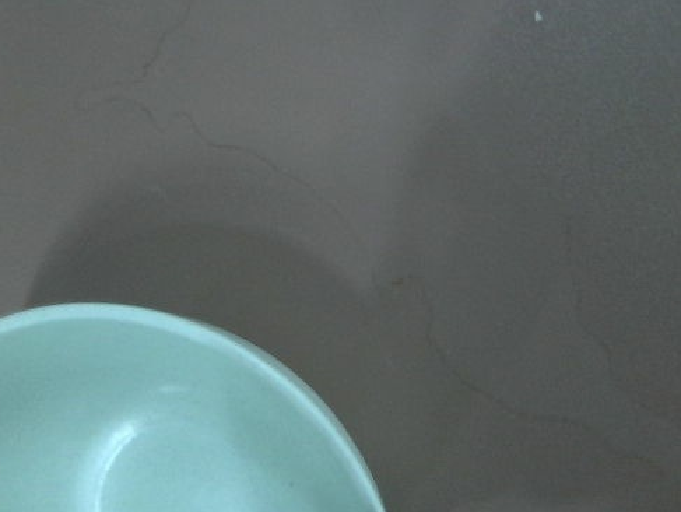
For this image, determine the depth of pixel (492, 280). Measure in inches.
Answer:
7.1 in from the camera.
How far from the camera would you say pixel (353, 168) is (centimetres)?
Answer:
Estimated at 18.5 cm.
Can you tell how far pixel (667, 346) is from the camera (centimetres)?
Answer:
17.5 cm from the camera.
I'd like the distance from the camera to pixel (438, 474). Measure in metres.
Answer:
It's 0.185 m away.
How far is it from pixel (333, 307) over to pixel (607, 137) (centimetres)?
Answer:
My estimate is 8.9 cm.
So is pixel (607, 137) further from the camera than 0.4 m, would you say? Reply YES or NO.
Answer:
NO
